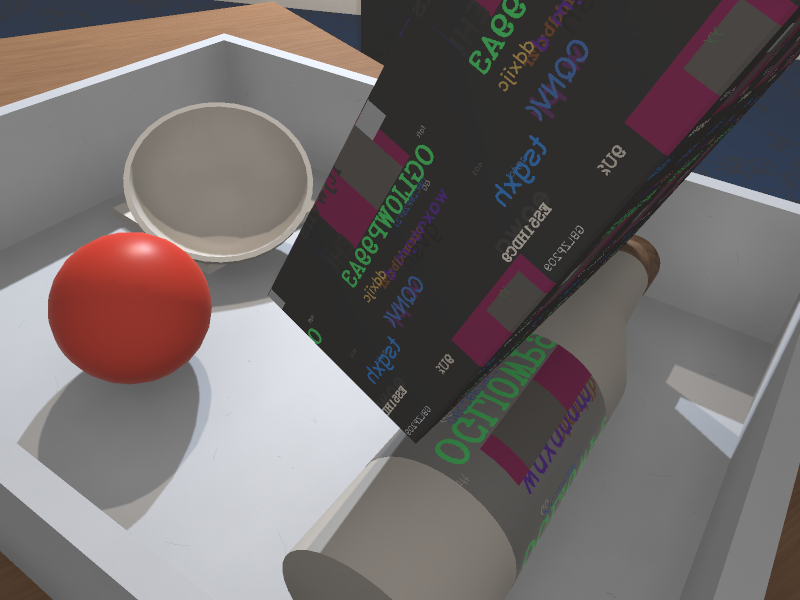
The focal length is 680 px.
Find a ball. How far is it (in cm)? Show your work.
Position in the image: (129, 308)
Endpoints: (130, 232), (130, 384)
Size in pixels = 384 − 232 = 152 px
Actual size ≈ 6.4 cm
Depth = focal length × actual size ÷ size in pixels = 680 × 6.4 ÷ 152 = 28.6 cm
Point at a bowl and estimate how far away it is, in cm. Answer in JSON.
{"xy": [218, 182], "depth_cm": 39.8}
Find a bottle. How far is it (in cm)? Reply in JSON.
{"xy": [482, 463], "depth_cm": 20.8}
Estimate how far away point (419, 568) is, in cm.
18.1
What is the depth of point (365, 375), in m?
0.18
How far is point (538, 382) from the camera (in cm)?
23.6
